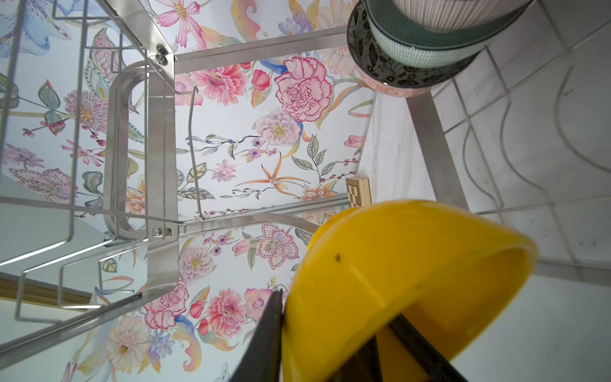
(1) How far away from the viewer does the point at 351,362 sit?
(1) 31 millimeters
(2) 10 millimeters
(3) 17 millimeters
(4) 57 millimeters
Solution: 4
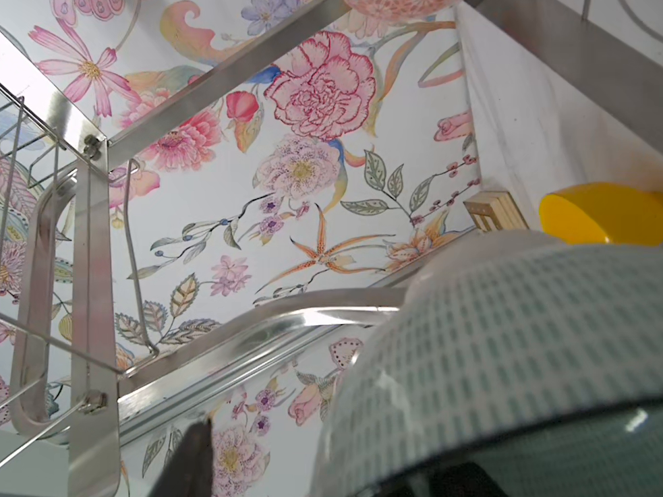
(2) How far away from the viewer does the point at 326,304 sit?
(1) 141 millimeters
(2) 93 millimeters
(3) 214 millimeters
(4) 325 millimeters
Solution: 3
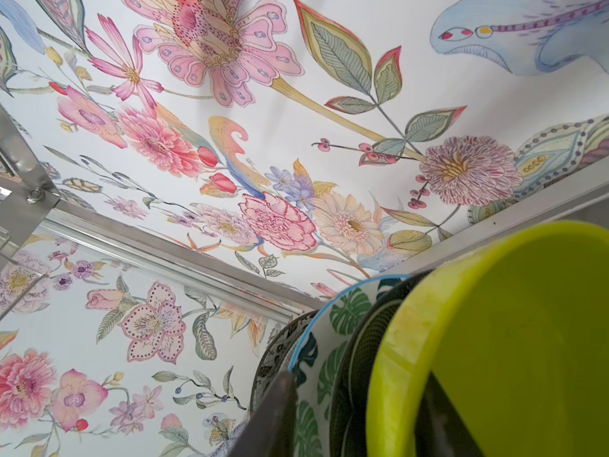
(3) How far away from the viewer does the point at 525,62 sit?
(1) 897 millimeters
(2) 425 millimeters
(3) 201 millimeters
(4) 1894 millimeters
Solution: 3
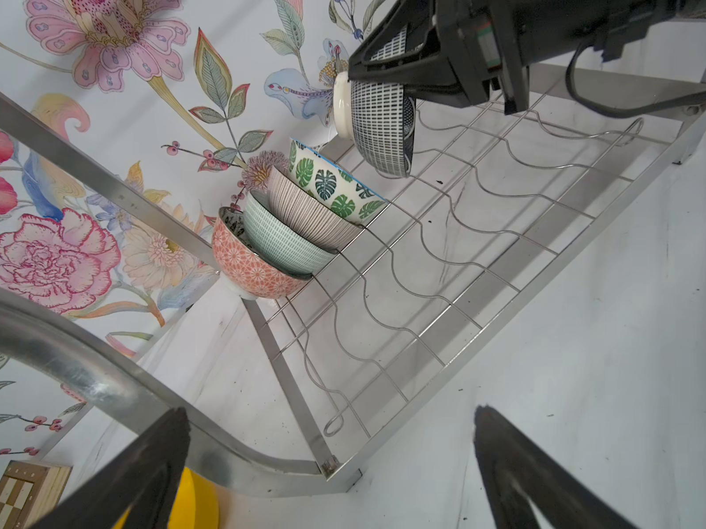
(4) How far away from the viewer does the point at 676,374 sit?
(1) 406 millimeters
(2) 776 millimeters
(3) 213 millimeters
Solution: 3
